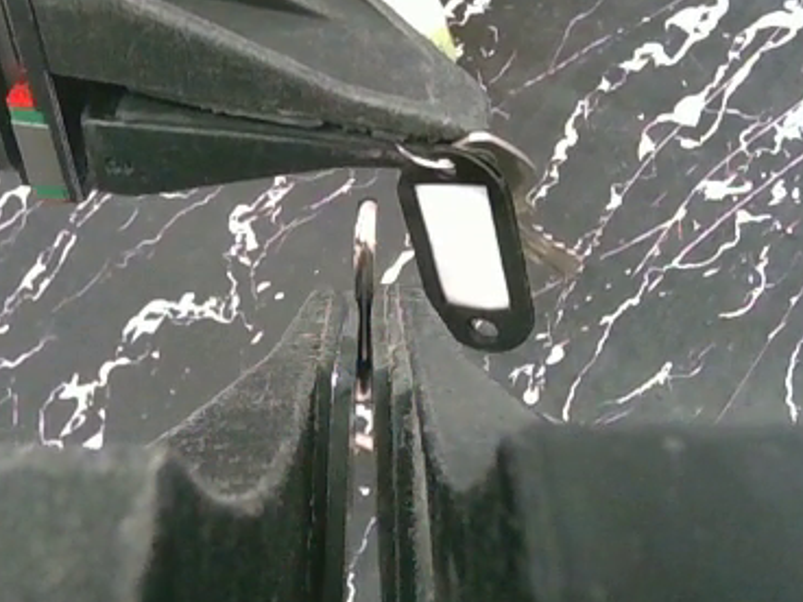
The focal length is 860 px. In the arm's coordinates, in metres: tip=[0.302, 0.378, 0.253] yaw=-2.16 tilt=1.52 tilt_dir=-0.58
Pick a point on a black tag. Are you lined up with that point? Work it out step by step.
Black tag: pixel (452, 190)
Spot straight below the gripper: (551, 581)
Gap right in the picture: about 0.020 m (measured parallel to the ground, though from here the point appears left of the landing spot)
Gap up in the picture: about 0.019 m
Picture right, in the arm's axes = (cos(yaw), sin(yaw)) = (cos(-2.16), sin(-2.16)) = (-0.556, -0.831)
Picture up, in the arm's axes = (-sin(yaw), cos(yaw)) = (0.831, -0.556)
Move = gap right * picture right + gap up * picture up = 0.020 * (-0.556, -0.831) + 0.019 * (0.831, -0.556) = (0.005, -0.027) m
Target = tip + move = (0.302, 0.378) + (0.005, -0.027) = (0.307, 0.351) m
Length of the move = sqrt(0.005^2 + (-0.027)^2) = 0.027 m
Lined up (within 0.02 m)? 0.027 >= 0.02, so no
